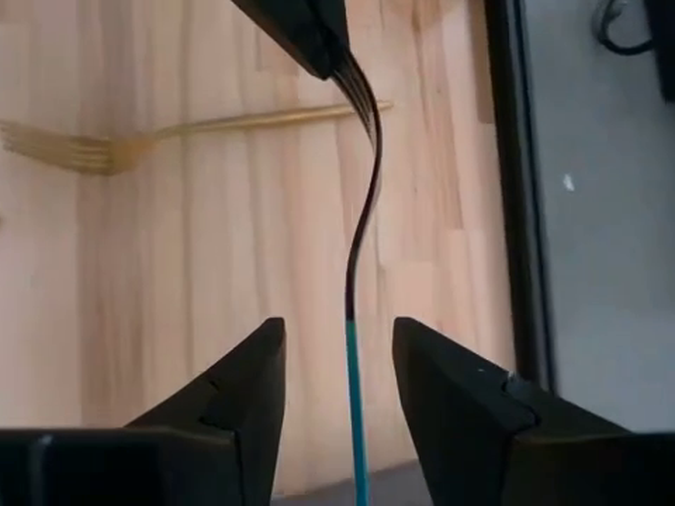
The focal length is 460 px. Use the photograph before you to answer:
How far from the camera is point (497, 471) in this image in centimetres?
6.5

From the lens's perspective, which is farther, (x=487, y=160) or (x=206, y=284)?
(x=487, y=160)

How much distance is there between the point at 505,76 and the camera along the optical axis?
33.2cm

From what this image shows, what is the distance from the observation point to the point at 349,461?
0.859 feet

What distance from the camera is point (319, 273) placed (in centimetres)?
26.4

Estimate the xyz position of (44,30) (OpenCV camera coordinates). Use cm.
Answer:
(-13.9, -10.6, 20.5)

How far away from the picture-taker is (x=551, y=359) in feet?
1.052

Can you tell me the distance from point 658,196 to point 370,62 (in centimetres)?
206.0

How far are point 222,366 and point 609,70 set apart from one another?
7.133ft

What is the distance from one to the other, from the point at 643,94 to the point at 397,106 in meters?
2.078

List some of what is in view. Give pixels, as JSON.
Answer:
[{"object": "blue-handled fork", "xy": [352, 253]}, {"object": "blue handle", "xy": [355, 408]}]

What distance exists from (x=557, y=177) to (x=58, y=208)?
171.3cm

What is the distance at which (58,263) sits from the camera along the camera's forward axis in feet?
0.657

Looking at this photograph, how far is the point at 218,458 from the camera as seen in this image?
45 mm

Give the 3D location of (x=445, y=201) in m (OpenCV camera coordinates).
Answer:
(0.072, -0.034, 0.313)

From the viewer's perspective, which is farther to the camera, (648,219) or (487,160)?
(648,219)

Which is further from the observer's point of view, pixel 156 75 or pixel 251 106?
pixel 251 106

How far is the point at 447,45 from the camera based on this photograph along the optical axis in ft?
1.071
